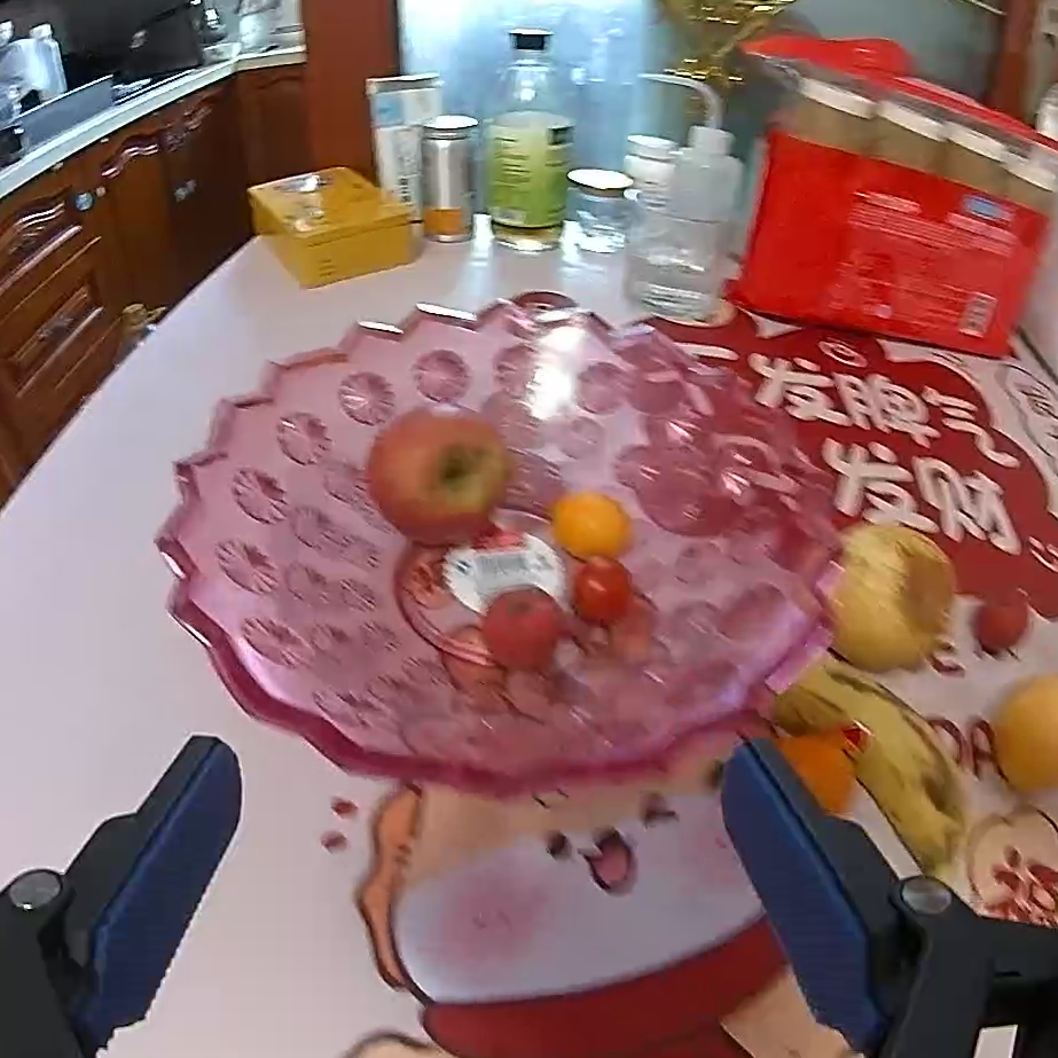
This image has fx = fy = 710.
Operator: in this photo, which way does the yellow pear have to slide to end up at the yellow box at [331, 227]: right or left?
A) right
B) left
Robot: B
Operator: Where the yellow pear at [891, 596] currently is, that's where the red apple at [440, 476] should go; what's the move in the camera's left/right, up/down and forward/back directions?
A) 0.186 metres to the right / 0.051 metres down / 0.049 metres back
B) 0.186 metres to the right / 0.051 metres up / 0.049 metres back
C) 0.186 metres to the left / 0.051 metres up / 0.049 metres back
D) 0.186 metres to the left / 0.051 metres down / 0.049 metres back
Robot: A
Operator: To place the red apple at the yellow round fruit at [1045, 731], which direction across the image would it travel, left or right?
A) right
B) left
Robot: A
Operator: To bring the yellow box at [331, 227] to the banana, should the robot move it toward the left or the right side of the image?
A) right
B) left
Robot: A
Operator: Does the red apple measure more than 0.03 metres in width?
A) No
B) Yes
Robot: B
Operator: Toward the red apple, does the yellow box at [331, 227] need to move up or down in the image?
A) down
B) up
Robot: A
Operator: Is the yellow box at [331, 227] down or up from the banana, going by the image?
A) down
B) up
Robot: B
